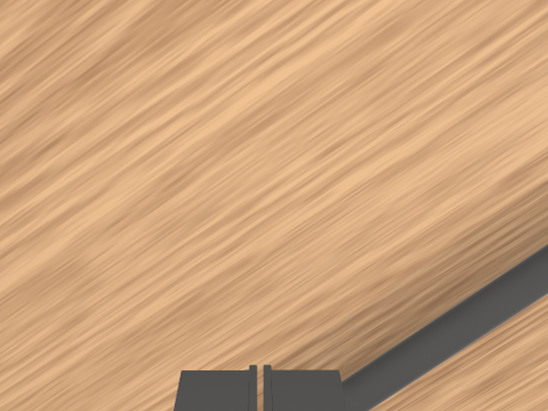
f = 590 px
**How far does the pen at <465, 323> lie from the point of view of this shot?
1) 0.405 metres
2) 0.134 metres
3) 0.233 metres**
2

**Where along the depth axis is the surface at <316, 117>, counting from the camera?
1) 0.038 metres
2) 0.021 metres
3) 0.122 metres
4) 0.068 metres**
3

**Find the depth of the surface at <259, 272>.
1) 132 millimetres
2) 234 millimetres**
1

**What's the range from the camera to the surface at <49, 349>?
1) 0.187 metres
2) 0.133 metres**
2

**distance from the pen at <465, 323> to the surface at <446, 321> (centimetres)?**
0.4 centimetres

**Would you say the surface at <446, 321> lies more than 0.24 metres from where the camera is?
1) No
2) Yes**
1

